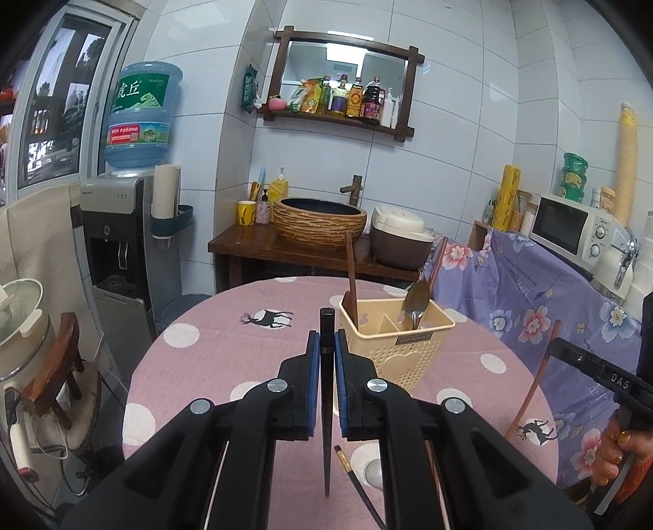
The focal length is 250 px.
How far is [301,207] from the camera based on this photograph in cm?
112.6

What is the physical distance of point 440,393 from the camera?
0.364 meters

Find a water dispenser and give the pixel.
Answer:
(118, 245)

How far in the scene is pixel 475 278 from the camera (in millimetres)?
855

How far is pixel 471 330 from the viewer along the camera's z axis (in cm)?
55.7

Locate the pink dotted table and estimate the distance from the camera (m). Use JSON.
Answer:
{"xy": [229, 351], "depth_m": 0.391}

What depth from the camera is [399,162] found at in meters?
1.158

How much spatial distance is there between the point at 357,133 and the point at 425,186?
453 mm

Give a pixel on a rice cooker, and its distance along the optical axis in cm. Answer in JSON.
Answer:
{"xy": [402, 237], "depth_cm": 80.3}

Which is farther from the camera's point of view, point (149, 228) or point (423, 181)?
point (423, 181)

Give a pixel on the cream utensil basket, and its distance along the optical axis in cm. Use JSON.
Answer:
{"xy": [402, 347], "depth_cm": 27.0}

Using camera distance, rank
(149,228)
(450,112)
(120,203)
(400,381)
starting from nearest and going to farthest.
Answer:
(400,381), (120,203), (149,228), (450,112)

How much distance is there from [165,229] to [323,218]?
53.1 cm

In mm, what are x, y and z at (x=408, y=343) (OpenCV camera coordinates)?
(93, 81, 269)

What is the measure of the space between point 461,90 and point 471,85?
9.3 cm

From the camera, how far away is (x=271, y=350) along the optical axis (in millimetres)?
415

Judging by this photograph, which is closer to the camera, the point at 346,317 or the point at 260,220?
the point at 346,317

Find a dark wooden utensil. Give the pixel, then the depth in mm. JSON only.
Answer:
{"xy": [351, 281], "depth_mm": 288}

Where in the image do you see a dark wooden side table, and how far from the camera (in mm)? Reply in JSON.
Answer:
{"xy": [294, 249], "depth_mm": 891}

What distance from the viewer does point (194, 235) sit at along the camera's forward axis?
89.3 centimetres

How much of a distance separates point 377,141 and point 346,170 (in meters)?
0.224

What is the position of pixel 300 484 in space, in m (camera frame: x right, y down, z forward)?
(-0.030, 0.237, 0.207)

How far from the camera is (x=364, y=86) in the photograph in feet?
3.168
